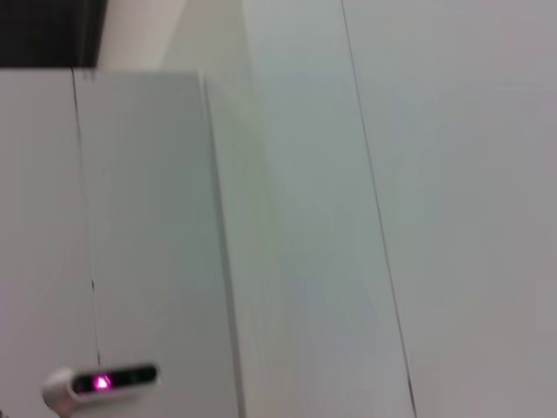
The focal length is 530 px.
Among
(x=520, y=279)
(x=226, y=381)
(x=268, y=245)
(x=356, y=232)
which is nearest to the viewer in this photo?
(x=520, y=279)

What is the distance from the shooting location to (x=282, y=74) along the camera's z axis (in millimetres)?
1082

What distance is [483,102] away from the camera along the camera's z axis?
63.5 centimetres

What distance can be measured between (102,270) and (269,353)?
51.2cm

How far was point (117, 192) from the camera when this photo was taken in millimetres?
1474

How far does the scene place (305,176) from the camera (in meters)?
1.04

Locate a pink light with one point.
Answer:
(104, 381)

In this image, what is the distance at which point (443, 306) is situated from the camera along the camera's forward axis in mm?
732

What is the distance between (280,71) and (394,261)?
1.601 feet

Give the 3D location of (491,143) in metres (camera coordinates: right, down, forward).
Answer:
(0.246, -0.081, 0.631)

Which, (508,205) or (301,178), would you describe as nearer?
(508,205)

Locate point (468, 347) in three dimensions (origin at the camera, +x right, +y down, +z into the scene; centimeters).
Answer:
(24.1, 17.9, 69.5)

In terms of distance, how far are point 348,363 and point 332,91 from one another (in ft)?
1.61

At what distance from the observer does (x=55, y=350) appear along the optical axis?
137.5 cm

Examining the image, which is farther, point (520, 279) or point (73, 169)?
point (73, 169)

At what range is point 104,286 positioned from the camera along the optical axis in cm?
143.3

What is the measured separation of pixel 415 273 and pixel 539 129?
0.934 ft

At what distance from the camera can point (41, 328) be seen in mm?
1372
